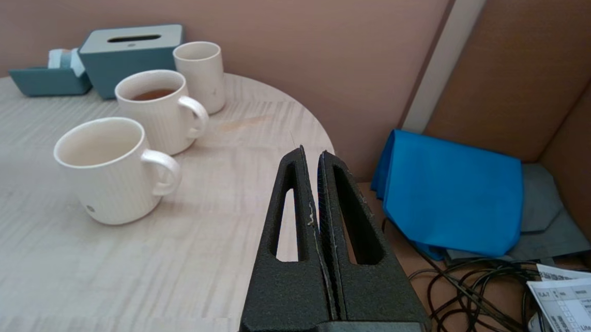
(1) Quick one: depth of the surface at (563, 146)? Measure in inches. Answer in a sentence.
Solution: It's about 29.7 in away.
(2) Report the point-to-point distance between the blue cloth located at (448, 193) and the surface at (14, 253). Measure in inches. Answer in a sentence.
Solution: I get 29.2 in.
(3) Could you tell me how far apart the small blue tray located at (45, 78) and the surface at (512, 146) really are? Measure in inches. Tell me briefly.
Solution: Straight line: 39.7 in.
(4) What's the as-the-crow-flies distance from the surface at (41, 191) to the surface at (316, 106)? Measure in inches. Answer in a sentence.
Solution: That's roughly 22.9 in.
(5) What distance separates the small blue tray located at (45, 78) from the camera? Measure in inches. Tell me briefly.
Solution: 23.6 in or so.
(6) Compute the depth of the blue cloth located at (448, 193) in camera coordinates. Measure in inches. Tell me briefly.
Solution: Maybe 28.3 in.
(7) Can you tell me whether the surface at (41, 191) or the surface at (316, 106) is closer to the camera? Answer in a sentence.
Solution: The surface at (41, 191) sits closer.
(8) Does the surface at (190, 141) or the surface at (14, 253) sit farther from the camera? Tell me briefly.
Solution: Probably the surface at (190, 141).
